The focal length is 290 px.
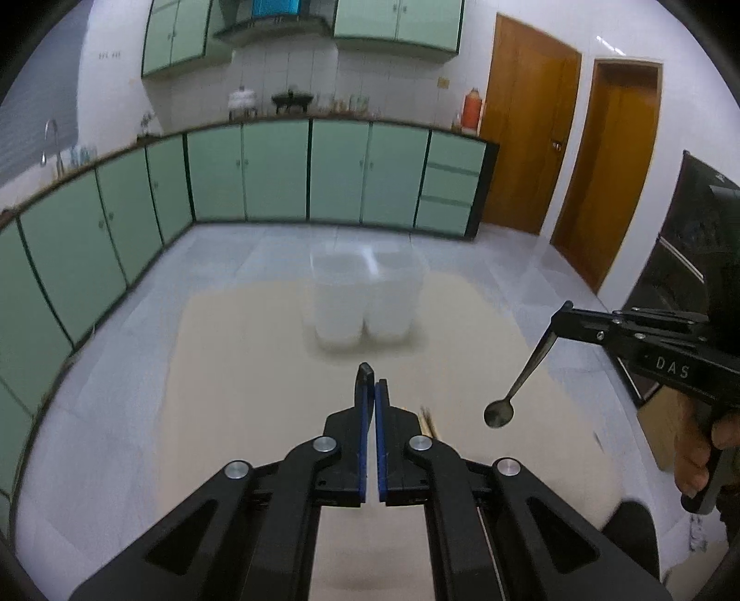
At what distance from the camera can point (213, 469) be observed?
244mm

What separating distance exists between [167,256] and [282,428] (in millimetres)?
1796

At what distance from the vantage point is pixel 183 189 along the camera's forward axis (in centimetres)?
158.6

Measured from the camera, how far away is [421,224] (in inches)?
74.32

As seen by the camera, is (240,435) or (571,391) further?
(571,391)

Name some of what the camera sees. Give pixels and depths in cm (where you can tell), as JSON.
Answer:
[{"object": "dark cabinet", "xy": [685, 241]}, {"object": "beige table", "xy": [241, 370], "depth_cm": 35.2}, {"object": "white two-compartment holder", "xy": [366, 296], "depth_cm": 35.8}]

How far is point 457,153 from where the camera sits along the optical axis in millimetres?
1534

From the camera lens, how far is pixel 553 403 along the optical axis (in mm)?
354

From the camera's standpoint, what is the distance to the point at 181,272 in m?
1.374

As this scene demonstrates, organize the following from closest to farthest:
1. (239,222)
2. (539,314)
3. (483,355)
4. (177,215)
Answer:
1. (483,355)
2. (539,314)
3. (177,215)
4. (239,222)

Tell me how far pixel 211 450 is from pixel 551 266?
7.883 ft

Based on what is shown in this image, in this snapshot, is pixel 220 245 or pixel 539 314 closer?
pixel 539 314

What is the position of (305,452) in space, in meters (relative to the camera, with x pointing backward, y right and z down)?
(-0.076, -0.019, 0.041)

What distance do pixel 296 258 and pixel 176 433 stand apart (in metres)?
1.399

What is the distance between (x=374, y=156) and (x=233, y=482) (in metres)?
1.837

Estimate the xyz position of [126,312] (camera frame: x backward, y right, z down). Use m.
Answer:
(-1.077, -1.272, -0.013)

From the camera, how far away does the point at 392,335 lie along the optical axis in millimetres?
425

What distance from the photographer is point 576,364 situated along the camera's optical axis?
112.5 cm
